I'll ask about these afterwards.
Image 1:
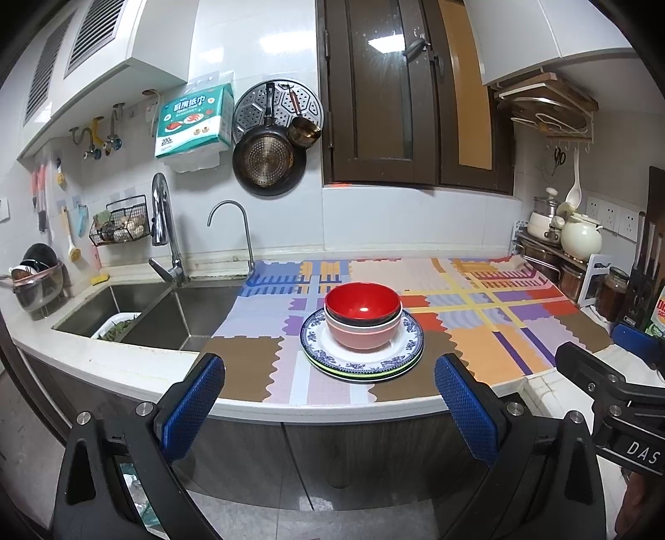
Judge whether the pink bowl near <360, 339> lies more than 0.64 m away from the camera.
no
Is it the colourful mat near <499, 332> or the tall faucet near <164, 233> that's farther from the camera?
the tall faucet
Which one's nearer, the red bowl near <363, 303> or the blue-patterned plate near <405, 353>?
the blue-patterned plate
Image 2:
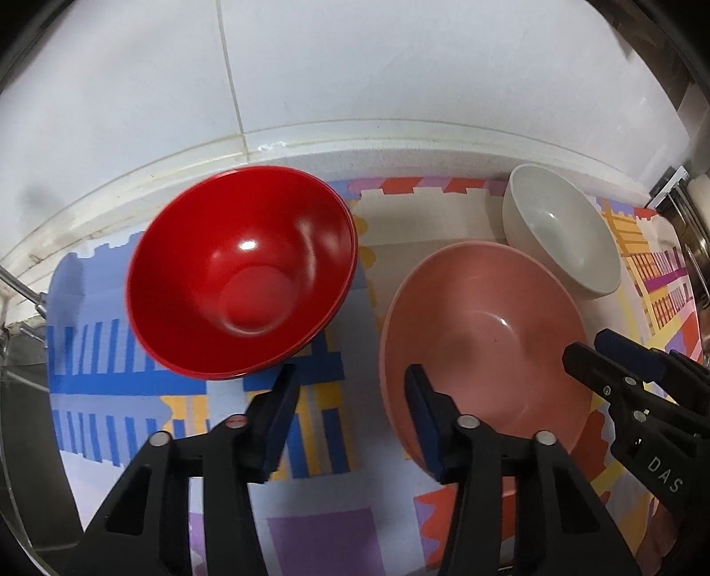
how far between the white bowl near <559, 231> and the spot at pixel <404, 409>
0.228 m
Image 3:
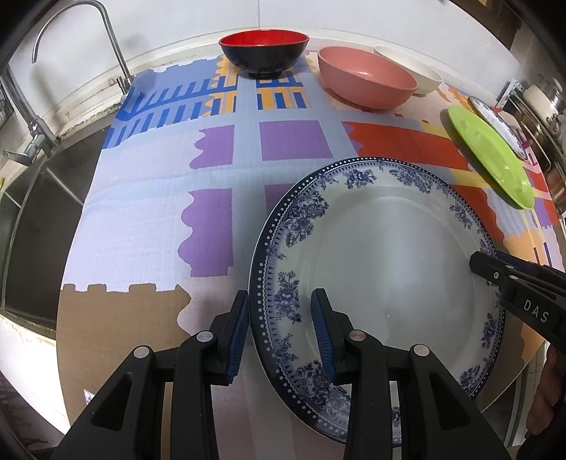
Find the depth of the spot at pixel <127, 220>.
0.145 m
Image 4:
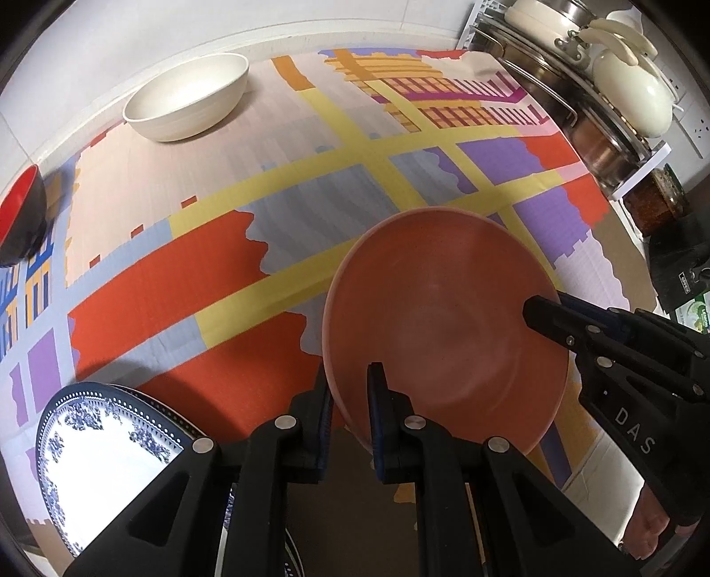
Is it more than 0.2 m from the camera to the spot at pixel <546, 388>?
no
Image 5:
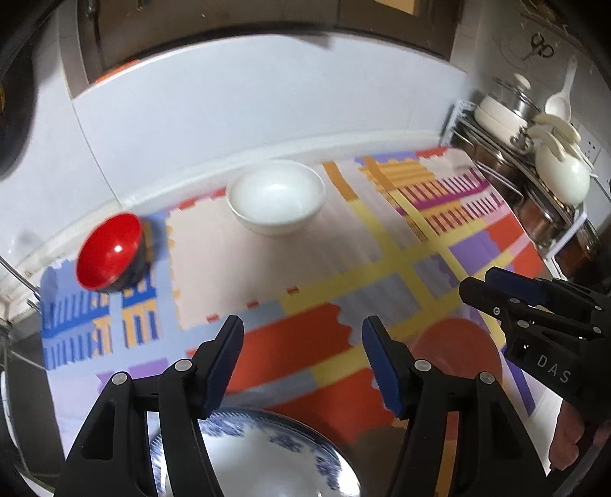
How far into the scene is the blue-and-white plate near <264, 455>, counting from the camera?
0.152 m
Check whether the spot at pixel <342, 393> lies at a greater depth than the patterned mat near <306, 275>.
no
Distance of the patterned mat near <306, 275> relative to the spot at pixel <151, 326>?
0.196 m
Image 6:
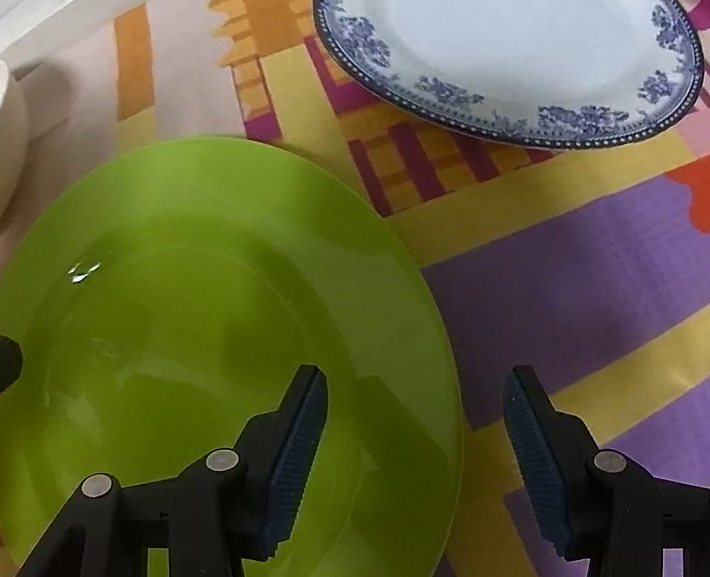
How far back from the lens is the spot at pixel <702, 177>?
0.148 m
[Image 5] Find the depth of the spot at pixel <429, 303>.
0.255 m
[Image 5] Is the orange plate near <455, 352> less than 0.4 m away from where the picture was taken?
yes
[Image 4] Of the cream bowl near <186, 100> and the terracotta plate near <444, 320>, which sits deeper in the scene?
the cream bowl
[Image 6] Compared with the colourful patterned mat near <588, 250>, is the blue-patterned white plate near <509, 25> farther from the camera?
yes
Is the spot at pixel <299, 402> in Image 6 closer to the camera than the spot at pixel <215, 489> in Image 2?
no
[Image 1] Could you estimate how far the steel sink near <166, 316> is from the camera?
0.660 m
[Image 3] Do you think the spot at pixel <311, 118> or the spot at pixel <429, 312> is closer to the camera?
the spot at pixel <429, 312>
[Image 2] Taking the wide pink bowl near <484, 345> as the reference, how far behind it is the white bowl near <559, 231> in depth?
0.054 m
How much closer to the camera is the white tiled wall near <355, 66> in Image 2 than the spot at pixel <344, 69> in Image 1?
0.466 m
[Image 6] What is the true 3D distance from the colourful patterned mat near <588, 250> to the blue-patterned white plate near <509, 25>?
0.123 m
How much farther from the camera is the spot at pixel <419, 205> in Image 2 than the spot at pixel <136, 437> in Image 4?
0.100 m
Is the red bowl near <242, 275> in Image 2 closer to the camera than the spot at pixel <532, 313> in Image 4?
no
